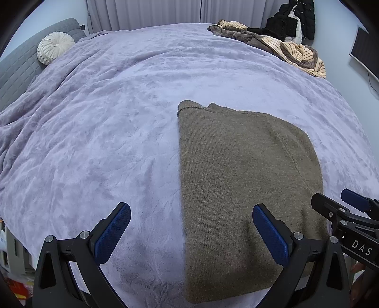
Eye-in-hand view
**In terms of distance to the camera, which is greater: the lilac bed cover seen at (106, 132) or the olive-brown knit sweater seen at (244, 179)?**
I'd go with the lilac bed cover.

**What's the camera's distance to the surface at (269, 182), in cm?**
Depth: 15.5 cm.

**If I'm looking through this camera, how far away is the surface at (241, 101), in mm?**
Roughly 309 mm.

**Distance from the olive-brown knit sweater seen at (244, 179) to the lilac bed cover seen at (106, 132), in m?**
I get 0.266 m.

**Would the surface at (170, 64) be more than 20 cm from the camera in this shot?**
Yes.

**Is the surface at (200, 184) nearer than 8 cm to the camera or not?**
No.

